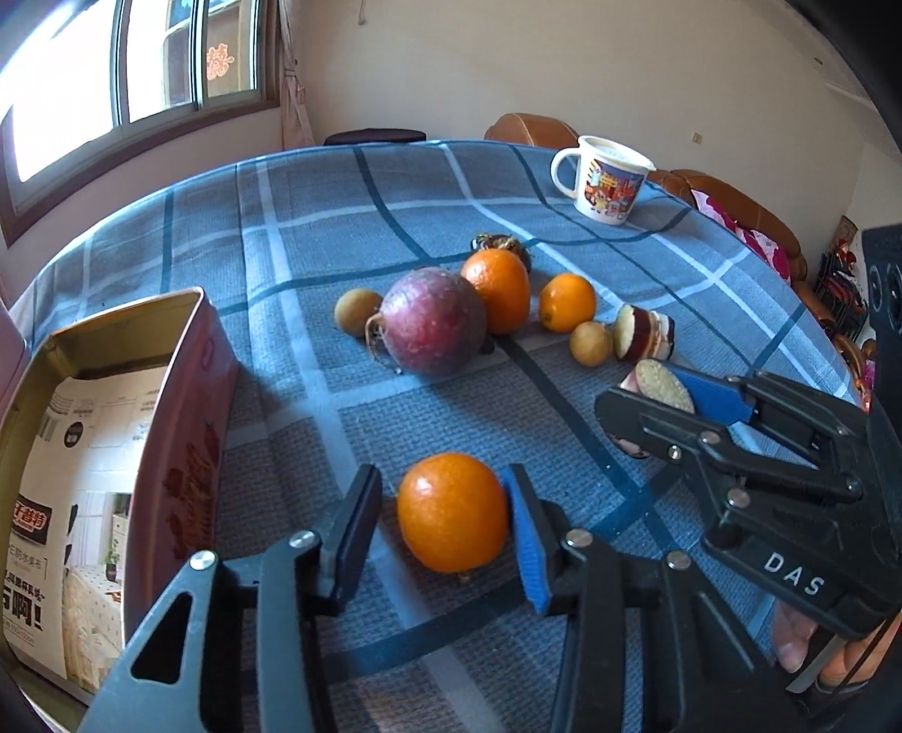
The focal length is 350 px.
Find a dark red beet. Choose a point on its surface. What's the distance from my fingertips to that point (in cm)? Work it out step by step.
Where the fingertips would meet: at (440, 475), depth ≈ 13.1 cm
Dark red beet: at (430, 319), depth ≈ 13.8 cm
Forward = object depth − fingertip depth = 13.8 − 13.1 = 0.7 cm
Right of the fingertips ≈ -0.4 cm
Down from the fingertips ≈ -6.2 cm
Distance = √(forward² + right² + down²) = √(0.7² + (-0.4)² + (-6.2)²) = 6.3 cm
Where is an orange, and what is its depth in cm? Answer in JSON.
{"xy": [452, 502], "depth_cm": 9.6}
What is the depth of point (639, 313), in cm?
17.1
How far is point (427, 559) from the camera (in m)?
0.096
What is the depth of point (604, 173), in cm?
31.1
